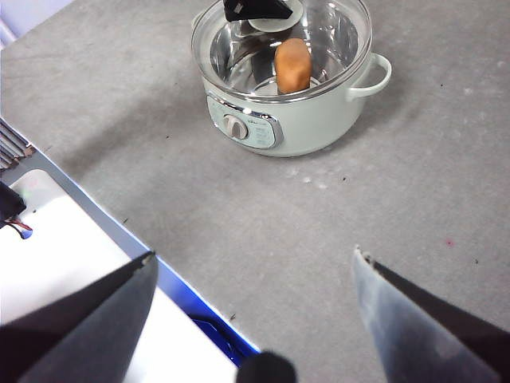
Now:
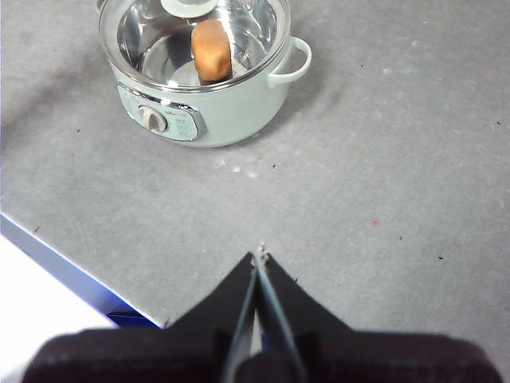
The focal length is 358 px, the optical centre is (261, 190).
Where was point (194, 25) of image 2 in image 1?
[278, 44]
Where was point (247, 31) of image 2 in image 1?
[327, 50]
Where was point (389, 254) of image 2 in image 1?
[463, 277]
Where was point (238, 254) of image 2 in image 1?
[303, 261]
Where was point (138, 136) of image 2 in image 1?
[218, 144]
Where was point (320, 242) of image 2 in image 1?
[389, 258]
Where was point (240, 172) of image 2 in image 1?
[310, 183]
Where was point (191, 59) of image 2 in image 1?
[272, 75]
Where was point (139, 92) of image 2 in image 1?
[225, 102]
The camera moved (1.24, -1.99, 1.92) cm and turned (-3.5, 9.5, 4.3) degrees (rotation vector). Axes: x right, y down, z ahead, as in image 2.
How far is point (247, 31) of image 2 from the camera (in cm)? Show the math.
Match in image 1: (327, 50)
Lens distortion: small
With the camera's turn undone = (327, 50) rotated by (3.5, -9.5, -4.3) degrees = (256, 24)
Disparity in x = 256 − 247 = 9 px, too small to triangulate
Estimated depth ≈ 53.6 cm
